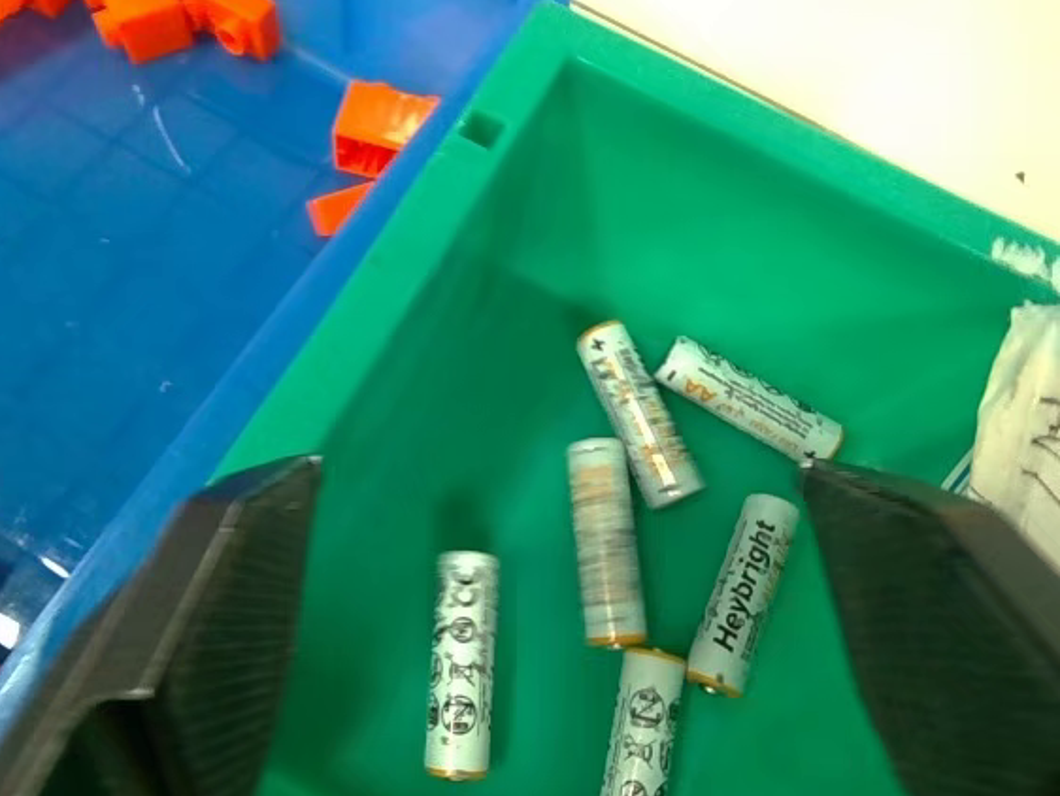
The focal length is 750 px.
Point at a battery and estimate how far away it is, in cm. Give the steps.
Pixel: (730, 629)
Edges: (710, 691), (773, 497)
Size in the image = √((773 - 710)² + (691 - 497)²) = 204 px
Real size ≈ 4.9 cm
Depth = focal length · real size / size in the image = 750 · 4.9 / 204 = 18.0 cm
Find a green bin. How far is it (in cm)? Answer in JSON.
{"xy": [610, 182], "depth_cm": 15.9}
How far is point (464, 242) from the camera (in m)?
0.132
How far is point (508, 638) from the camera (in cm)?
17.8
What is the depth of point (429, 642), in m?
0.177
